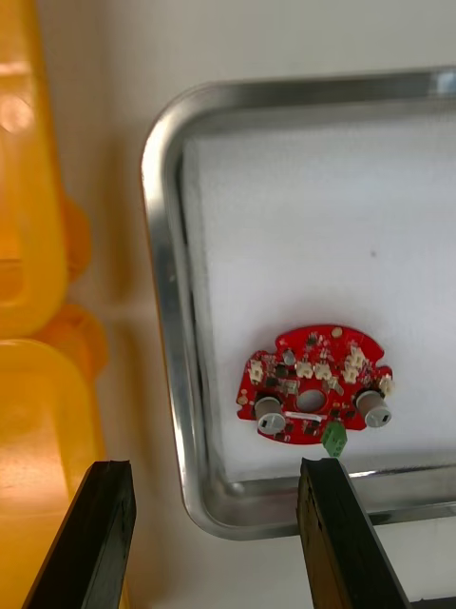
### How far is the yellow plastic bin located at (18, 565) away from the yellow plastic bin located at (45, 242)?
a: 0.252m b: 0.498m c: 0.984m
a: 0.252m

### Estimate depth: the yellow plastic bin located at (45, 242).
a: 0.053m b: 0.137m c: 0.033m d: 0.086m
b: 0.137m

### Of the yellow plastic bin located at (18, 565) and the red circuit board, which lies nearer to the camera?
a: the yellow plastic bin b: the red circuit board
b: the red circuit board

